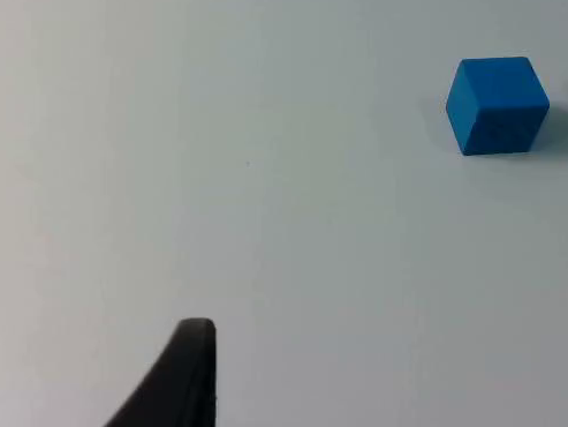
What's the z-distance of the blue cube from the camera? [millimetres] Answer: 490 mm
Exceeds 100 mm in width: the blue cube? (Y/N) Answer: N
